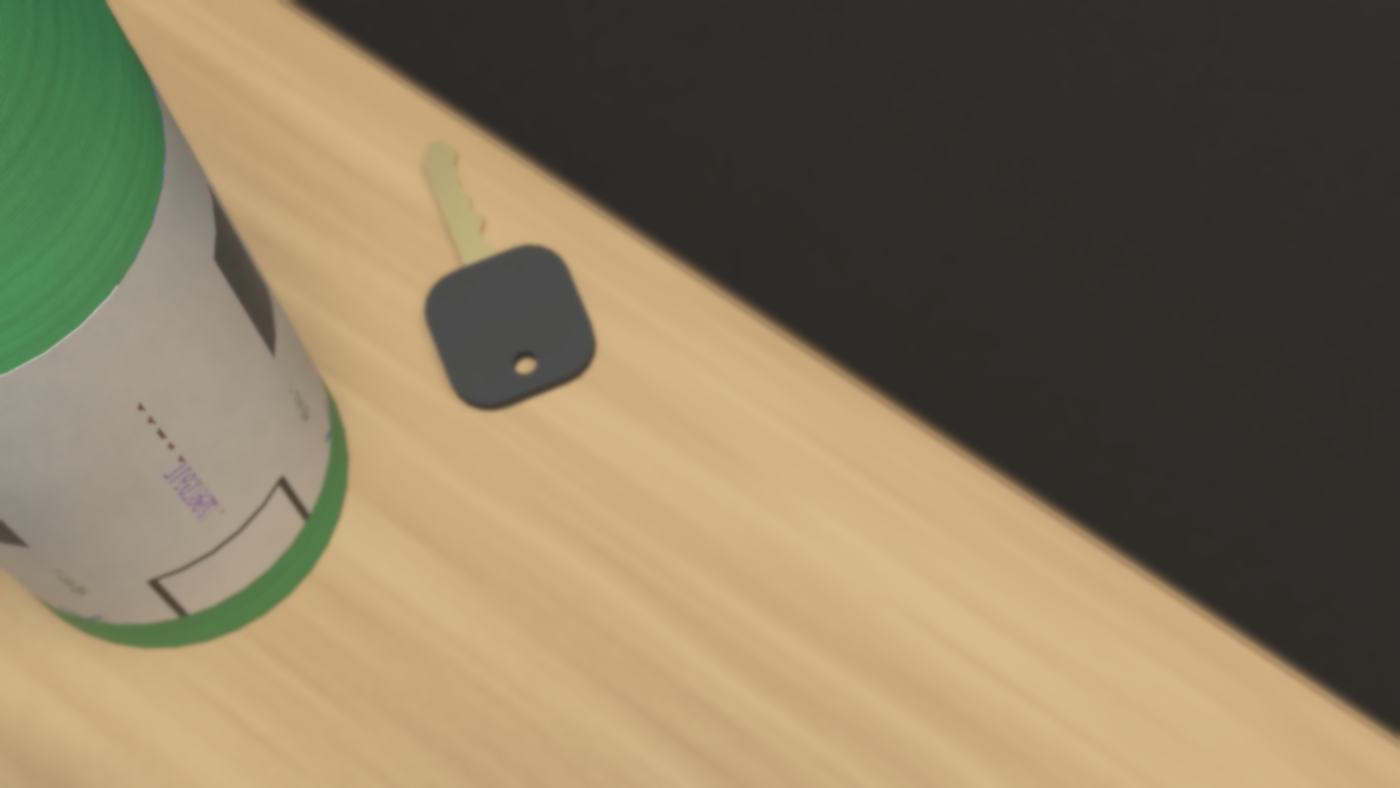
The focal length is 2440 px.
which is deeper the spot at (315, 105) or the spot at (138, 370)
the spot at (315, 105)
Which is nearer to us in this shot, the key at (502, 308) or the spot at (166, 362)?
The spot at (166, 362) is the nearer one.
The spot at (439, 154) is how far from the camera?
It's roughly 421 millimeters from the lens.
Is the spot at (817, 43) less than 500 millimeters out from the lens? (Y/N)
N.
